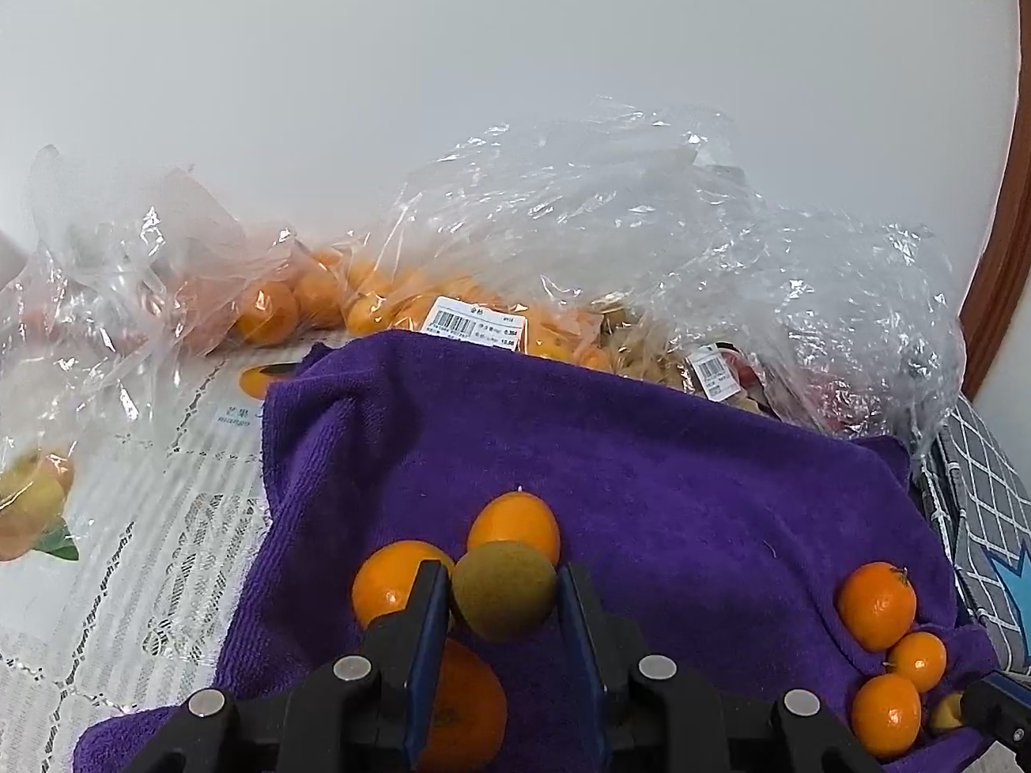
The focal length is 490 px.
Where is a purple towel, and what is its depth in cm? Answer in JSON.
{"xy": [718, 526], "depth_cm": 22.0}
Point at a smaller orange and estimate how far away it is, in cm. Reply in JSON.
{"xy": [876, 700], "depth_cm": 13.1}
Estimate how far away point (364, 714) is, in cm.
6.9
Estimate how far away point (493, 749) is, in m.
0.103
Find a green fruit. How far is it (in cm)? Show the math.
Location: (503, 582)
Edges: (504, 541), (504, 641)
Span in the image = 641 - 541 = 100 px
Physical span ~ 2.4 cm
Depth = focal length * physical span / span in the image = 490 * 2.4 / 100 = 11.8 cm
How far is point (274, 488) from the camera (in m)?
0.165
